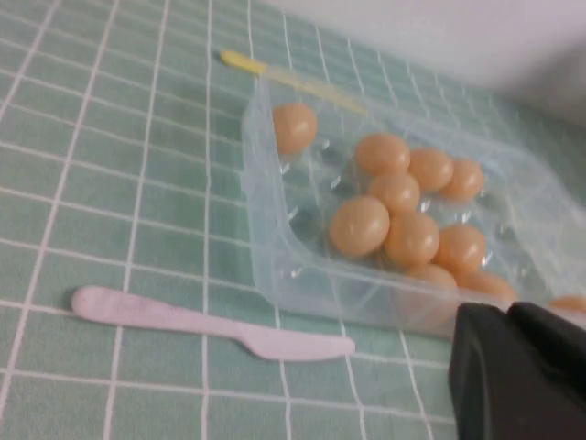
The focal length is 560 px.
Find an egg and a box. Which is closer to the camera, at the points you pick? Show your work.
Egg: at (360, 224), depth ~ 39.6 cm
Box: at (265, 229), depth ~ 35.1 cm
Depths: 35.1 < 39.6
Closer: box
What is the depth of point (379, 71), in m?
0.707
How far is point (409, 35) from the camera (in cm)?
75.3
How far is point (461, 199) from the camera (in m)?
0.522
